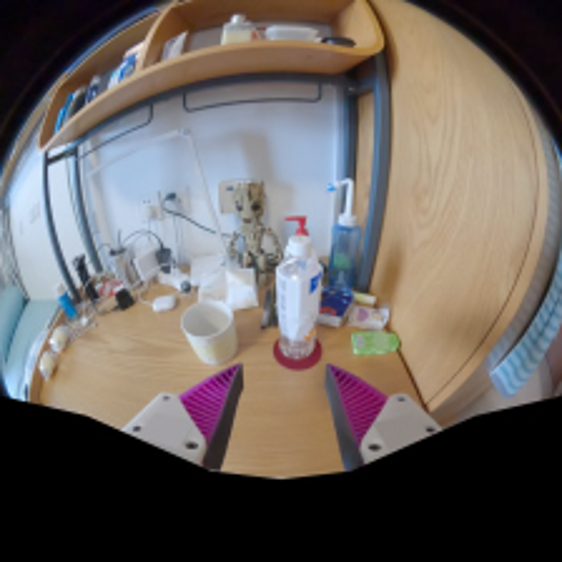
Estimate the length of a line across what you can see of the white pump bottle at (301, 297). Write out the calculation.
Physical size ≈ 5.9 cm
Opposite edges: (277, 297), (319, 297)
Apparent size = 319 − 277 = 42 px
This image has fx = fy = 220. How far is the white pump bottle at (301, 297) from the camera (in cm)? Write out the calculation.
Depth = focal length × physical size / apparent size = 220 × 5.9 / 42 = 30.9 cm
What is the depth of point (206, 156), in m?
0.480
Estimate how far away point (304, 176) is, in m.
0.536
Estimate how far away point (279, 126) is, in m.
0.455
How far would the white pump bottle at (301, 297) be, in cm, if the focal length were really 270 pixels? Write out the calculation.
Depth = focal length × physical size / apparent size = 270 × 5.9 / 42 = 37.9 cm
